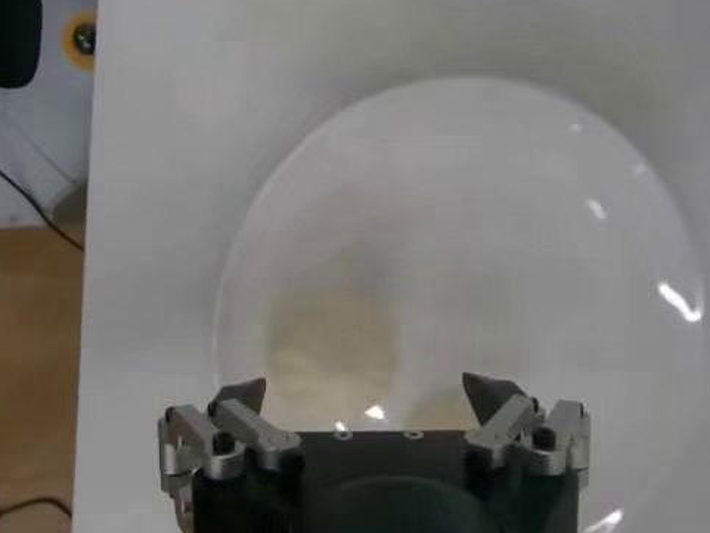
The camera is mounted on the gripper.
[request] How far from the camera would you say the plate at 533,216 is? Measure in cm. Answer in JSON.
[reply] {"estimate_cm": 31.5}
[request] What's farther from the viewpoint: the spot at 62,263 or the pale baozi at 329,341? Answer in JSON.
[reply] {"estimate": "spot at 62,263"}
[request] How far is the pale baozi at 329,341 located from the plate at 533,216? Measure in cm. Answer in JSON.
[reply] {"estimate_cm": 15.3}
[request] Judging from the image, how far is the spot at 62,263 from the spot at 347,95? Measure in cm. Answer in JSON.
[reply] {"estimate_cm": 94.7}
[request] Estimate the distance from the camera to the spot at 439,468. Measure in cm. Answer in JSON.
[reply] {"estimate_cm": 14.7}
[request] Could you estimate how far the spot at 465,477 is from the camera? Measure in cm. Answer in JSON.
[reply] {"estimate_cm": 14.5}
